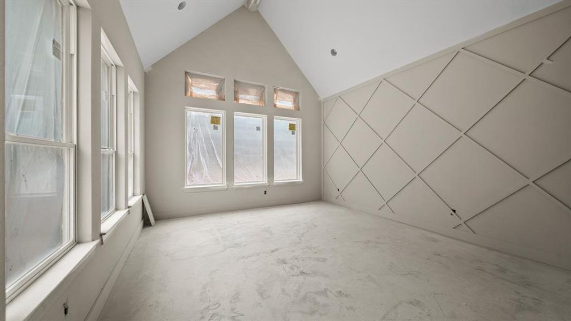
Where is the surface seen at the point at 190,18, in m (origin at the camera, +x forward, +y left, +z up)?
(3.29, 1.47, 2.19)

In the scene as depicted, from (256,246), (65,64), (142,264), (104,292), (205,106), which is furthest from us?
(205,106)

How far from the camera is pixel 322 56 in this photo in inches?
172

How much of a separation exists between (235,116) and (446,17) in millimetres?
3673

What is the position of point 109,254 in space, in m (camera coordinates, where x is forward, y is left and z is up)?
(1.81, 1.49, -0.80)

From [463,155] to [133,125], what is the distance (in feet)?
15.3

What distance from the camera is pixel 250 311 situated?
152 centimetres

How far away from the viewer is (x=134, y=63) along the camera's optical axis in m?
2.80

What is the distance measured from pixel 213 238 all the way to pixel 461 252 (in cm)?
305

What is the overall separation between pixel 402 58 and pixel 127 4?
3.77 m

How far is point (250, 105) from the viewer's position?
450 centimetres

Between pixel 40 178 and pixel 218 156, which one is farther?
pixel 218 156

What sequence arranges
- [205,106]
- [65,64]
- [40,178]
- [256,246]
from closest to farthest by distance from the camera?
[40,178], [65,64], [256,246], [205,106]

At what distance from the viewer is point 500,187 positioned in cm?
254

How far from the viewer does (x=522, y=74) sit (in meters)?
2.37

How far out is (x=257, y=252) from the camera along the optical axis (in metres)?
2.45

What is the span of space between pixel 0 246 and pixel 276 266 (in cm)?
184

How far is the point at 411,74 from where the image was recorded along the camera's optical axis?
344 centimetres

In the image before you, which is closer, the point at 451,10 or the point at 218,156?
the point at 451,10

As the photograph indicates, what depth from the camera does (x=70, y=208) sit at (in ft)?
4.54

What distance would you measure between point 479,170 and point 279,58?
4.15m

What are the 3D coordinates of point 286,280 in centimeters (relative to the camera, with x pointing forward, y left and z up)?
(190, 0, -107)

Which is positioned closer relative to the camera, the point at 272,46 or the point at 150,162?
the point at 150,162
